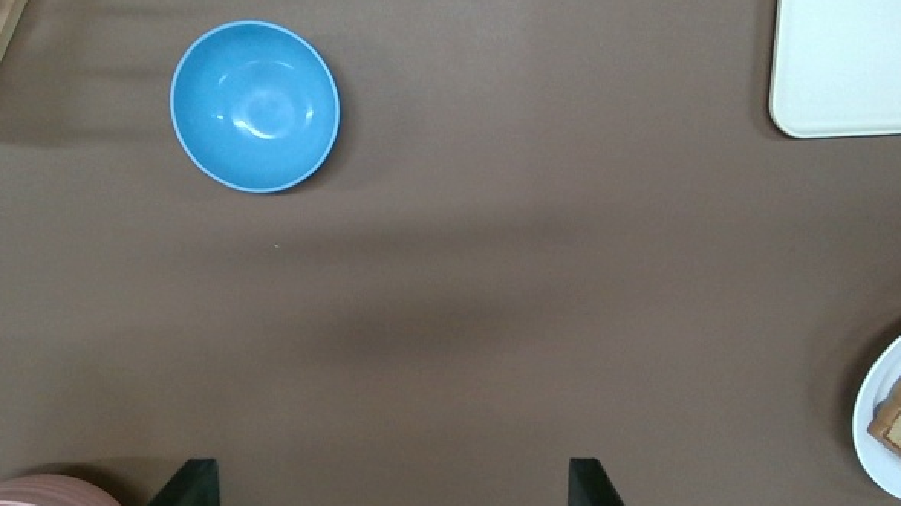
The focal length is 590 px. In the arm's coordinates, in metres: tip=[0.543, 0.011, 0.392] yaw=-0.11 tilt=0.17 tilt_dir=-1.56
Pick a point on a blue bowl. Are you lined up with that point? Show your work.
Blue bowl: pixel (253, 92)
Where the gripper would land: (412, 205)
Error right in the image ≈ -0.132 m
Error up in the image ≈ 0.105 m
Image right, in the arm's axes = (cos(yaw), sin(yaw)) = (cos(-0.11), sin(-0.11)) = (0.994, -0.110)
Image up, in the arm's axes = (-sin(yaw), cos(yaw)) = (0.110, 0.994)
Move = error right × image right + error up × image up = -0.132 × (0.994, -0.110) + 0.105 × (0.110, 0.994) = (-0.120, 0.119) m
Goal = tip + move = (0.543, 0.011) + (-0.120, 0.119) = (0.423, 0.130) m
Distance to move = √((-0.120)² + 0.119²) = 0.169 m
Lined up (within 0.02 m)? 0.169 ≥ 0.02, so no
